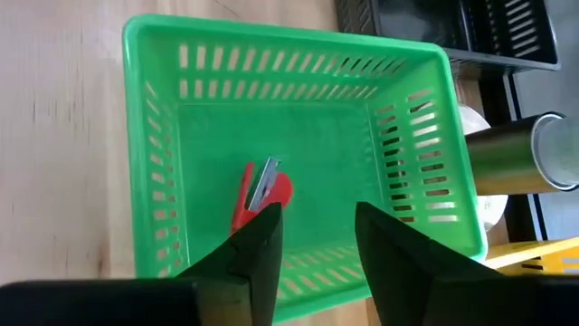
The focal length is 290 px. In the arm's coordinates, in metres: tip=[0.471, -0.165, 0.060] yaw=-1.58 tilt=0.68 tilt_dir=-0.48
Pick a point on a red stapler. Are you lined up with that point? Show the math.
Red stapler: pixel (258, 196)
Where the gripper would land if lowered vertically: (278, 220)
Offset right in the image ≈ -0.015 m
Offset up in the image ≈ 0.011 m
Image right, in the arm's axes = (cos(yaw), sin(yaw)) = (cos(-1.58), sin(-1.58)) = (-0.009, -1.000)
Image up, in the arm's axes = (-sin(yaw), cos(yaw)) = (1.000, -0.009)
Move = offset right * image right + offset up * image up = -0.015 * (-0.009, -1.000) + 0.011 * (1.000, -0.009) = (0.011, 0.015) m
Target = tip + move = (0.471, -0.165) + (0.011, 0.015) = (0.482, -0.150) m
Length of the move = sqrt(0.011^2 + 0.015^2) = 0.019 m
Lined up (within 0.02 m)? 0.019 < 0.02, so yes
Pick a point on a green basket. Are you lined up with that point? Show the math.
Green basket: pixel (145, 163)
Where the gripper would land if lowered vertically: (278, 220)
Offset right in the image ≈ -0.062 m
Offset up in the image ≈ 0.014 m
Image right, in the arm's axes = (cos(yaw), sin(yaw)) = (cos(-1.58), sin(-1.58)) = (-0.009, -1.000)
Image up, in the arm's axes = (-sin(yaw), cos(yaw)) = (1.000, -0.009)
Move = offset right * image right + offset up * image up = -0.062 * (-0.009, -1.000) + 0.014 * (1.000, -0.009) = (0.015, 0.062) m
Target = tip + move = (0.471, -0.165) + (0.015, 0.062) = (0.486, -0.103) m
Length of the move = sqrt(0.015^2 + 0.062^2) = 0.064 m
Lined up (within 0.02 m)? 0.064 >= 0.02, so no
